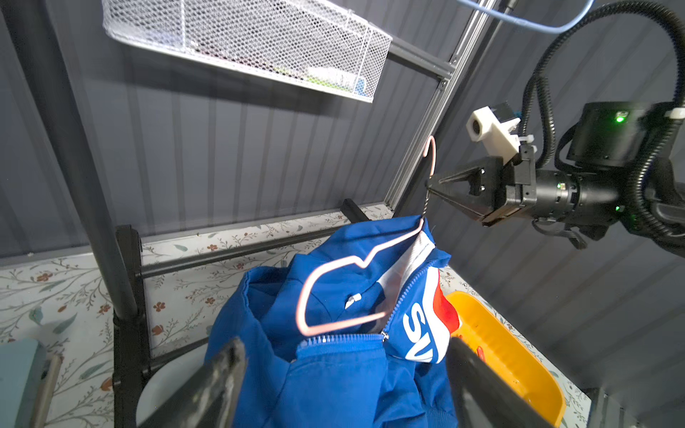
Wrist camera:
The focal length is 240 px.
1. what's the side-to-side gap from the fingers to the white basket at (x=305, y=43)
That's 2.3 inches left.
2. If the end effector travels 40 inches straight along where it's pointed, does it stop short of the white basket? Return a boolean.
false
3. which way in the cam pic up or down so the jaws face the white basket
That's a move up.
